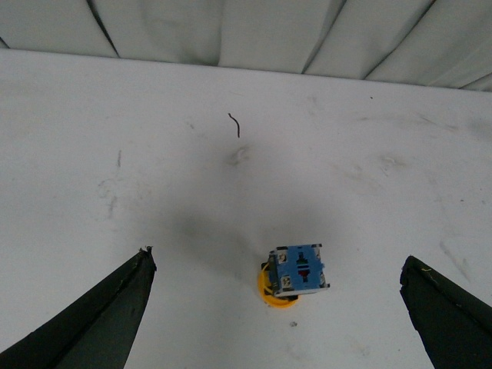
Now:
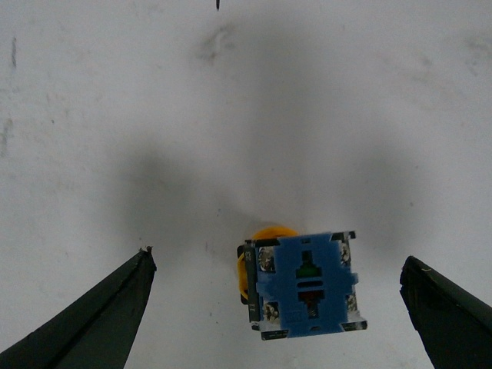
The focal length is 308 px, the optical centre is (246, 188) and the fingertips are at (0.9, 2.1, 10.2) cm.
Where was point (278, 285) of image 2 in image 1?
[289, 267]
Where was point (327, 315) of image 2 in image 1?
[311, 280]
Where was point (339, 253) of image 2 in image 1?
[315, 253]
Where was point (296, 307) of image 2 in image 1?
[297, 277]
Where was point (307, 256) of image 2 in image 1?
[300, 254]
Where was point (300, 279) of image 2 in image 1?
[298, 264]
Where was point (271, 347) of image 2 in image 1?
[278, 339]
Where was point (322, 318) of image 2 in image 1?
[309, 282]
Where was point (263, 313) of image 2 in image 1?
[281, 282]
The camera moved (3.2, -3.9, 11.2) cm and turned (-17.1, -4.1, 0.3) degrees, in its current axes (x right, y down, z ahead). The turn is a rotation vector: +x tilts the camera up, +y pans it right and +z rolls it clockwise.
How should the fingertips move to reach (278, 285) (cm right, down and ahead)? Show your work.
Same point in image 1: (289, 267)
Lens distortion: small
With the camera's turn undone = (289, 267) rotated by (17.1, 4.1, -0.3) degrees = (310, 173)
Disparity in y = 173 - 285 = -112 px
Pixels from centre = 173 - 188 = -15 px
Depth = (focal length * move down - pixels from centre * move ahead) / disparity = (308 * (-3.9) - (-15) * 11.2) / (-112) = (-1201.2 - (-168)) / (-112) = -1033.2 / (-112) = 9.2 cm
Right of the camera = (x - centre x) * depth / focal length = (278 - 246) * 9.2 / 308 = 1.0 cm
Down from the camera = (y - centre y) * depth / focal length = (285 - 188) * 9.2 / 308 = 2.9 cm
From the fingertips = (right, down, depth) - fingertips = (1.0, 2.9, 9.2) - (0.9, 2.1, 10.2) = (0.1, 0.8, -1.0) cm
Between the fingers? yes
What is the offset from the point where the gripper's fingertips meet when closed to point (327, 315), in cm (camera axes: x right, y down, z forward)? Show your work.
Same point in image 1: (311, 280)
Lens distortion: small
With the camera's turn undone = (311, 280) rotated by (17.1, 4.1, -0.3) degrees = (332, 186)
Disparity in y = 186 - 315 = -129 px
Pixels from centre = 186 - 188 = -2 px
Depth = (focal length * move down - pixels from centre * move ahead) / disparity = (308 * (-3.9) - (-2) * 11.2) / (-129) = (-1201.2 - (-22.4)) / (-129) = -1178.8 / (-129) = 9.1 cm
Right of the camera = (x - centre x) * depth / focal length = (327 - 246) * 9.1 / 308 = 2.4 cm
Down from the camera = (y - centre y) * depth / focal length = (315 - 188) * 9.1 / 308 = 3.8 cm
From the fingertips = (right, down, depth) - fingertips = (2.4, 3.8, 9.1) - (0.9, 2.1, 10.2) = (1.5, 1.7, -1.1) cm
Between the fingers? yes
